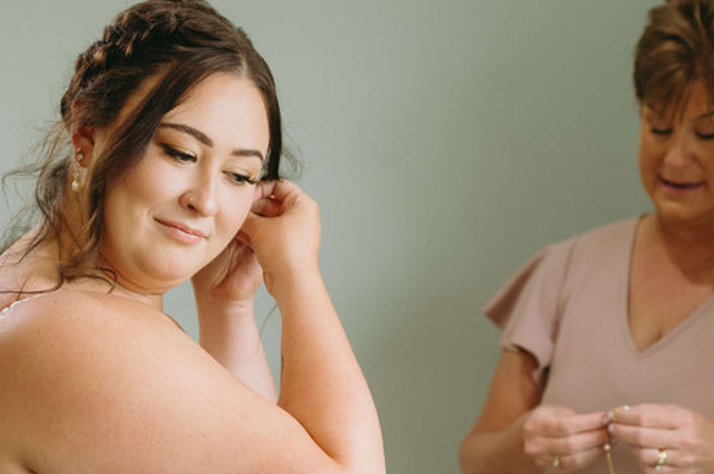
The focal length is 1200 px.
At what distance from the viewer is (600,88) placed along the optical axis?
7.29ft

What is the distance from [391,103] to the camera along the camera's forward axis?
222 cm

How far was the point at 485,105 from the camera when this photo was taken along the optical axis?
87.5 inches

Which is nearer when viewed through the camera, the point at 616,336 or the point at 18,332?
the point at 18,332

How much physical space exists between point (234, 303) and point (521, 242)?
946 millimetres

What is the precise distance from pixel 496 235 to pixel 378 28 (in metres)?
0.44

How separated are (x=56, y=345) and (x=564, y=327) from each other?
96 centimetres

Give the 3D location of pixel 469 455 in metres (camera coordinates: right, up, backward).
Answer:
(0.17, -0.33, -1.80)

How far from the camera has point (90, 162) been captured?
115 cm

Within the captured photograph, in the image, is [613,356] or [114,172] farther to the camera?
[613,356]

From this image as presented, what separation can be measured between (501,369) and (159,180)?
89 centimetres

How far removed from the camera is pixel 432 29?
2221mm

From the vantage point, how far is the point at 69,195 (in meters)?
1.18

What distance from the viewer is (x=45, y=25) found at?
7.27 feet

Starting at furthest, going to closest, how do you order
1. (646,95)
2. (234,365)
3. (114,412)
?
(646,95)
(234,365)
(114,412)

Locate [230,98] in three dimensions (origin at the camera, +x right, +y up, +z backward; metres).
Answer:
(-0.12, 0.13, -1.14)

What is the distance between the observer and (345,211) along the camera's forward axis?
223 cm

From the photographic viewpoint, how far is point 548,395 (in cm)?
176

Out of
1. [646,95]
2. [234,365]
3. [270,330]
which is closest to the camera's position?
[234,365]

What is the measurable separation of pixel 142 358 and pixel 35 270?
17 centimetres

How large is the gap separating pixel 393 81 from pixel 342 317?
44cm

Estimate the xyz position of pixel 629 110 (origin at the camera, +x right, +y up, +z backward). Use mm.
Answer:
(513, 239, -2227)

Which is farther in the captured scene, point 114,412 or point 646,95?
point 646,95
